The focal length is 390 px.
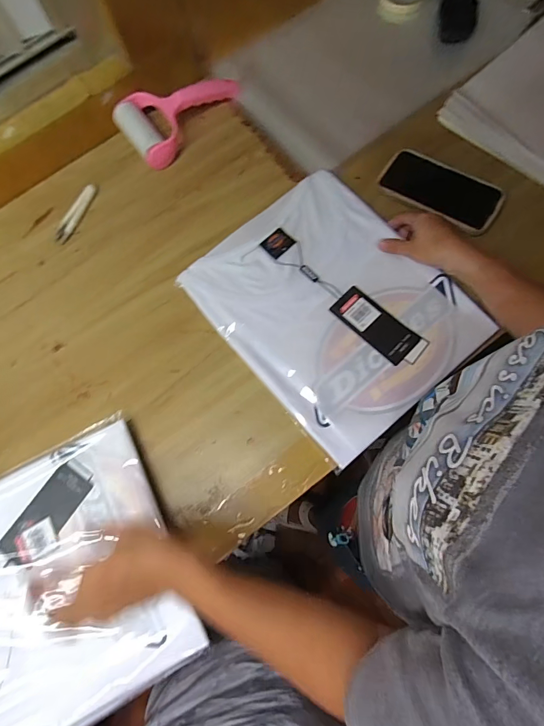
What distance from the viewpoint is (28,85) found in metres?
0.543

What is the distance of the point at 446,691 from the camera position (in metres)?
0.180

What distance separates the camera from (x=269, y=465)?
0.455 metres

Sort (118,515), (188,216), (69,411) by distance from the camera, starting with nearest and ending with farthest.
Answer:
(118,515) → (69,411) → (188,216)

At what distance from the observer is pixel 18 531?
17.01 inches

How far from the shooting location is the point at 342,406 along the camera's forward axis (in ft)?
1.487

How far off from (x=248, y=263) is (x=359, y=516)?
36.0 cm

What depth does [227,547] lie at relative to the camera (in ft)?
1.415

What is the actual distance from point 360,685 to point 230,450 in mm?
256

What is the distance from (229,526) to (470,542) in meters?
0.296

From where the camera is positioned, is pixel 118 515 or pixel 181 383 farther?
pixel 181 383

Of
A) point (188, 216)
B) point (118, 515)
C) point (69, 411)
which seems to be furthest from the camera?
point (188, 216)

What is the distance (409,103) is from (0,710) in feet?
2.971

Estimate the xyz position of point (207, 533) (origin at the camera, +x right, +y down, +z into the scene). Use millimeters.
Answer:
(-74, 193, 438)

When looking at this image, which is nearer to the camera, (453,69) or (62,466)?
(62,466)

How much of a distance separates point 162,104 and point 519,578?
2.238ft

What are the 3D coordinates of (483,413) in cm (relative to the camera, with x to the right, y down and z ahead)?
(14.9, 3.5, 27.1)

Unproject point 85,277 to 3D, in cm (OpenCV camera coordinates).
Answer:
(-26.8, -12.2, 55.4)

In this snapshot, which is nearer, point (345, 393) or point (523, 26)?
point (345, 393)

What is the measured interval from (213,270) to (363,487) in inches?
13.59

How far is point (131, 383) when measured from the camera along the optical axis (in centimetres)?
50.1

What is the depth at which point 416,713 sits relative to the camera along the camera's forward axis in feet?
0.636

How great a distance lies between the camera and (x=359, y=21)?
0.631m
